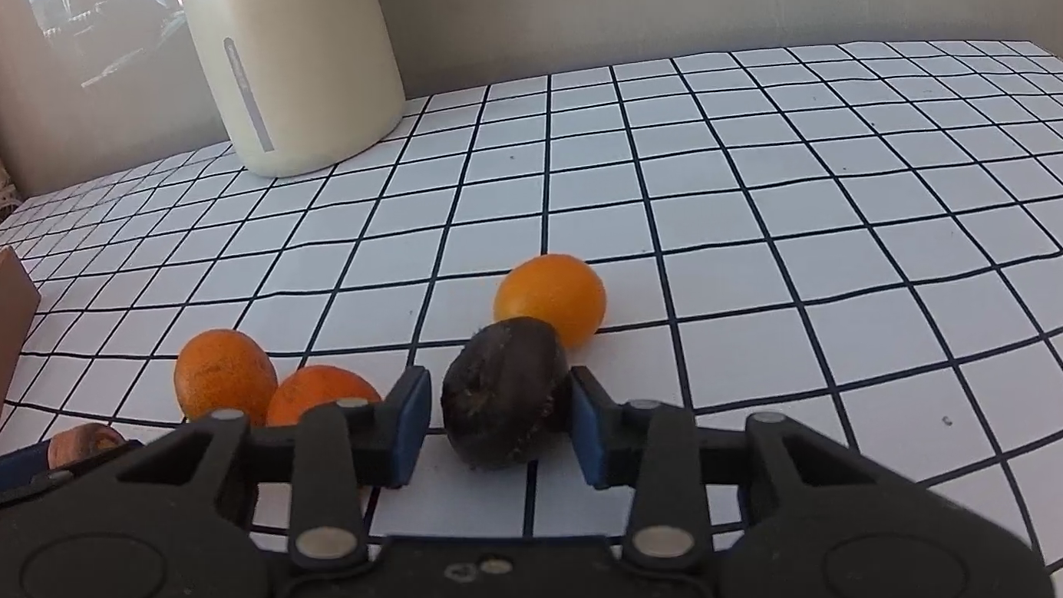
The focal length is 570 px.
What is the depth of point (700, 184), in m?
0.257
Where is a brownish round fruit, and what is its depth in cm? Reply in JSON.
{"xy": [312, 386], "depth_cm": 15.4}
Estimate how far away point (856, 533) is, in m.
0.052
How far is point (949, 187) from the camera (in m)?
0.210
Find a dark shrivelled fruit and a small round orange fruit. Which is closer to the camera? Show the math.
Dark shrivelled fruit: pixel (504, 389), depth ≈ 12.8 cm
Small round orange fruit: pixel (556, 289), depth ≈ 17.5 cm
Compare the depths: 12.8 < 17.5
Closer to the camera: dark shrivelled fruit
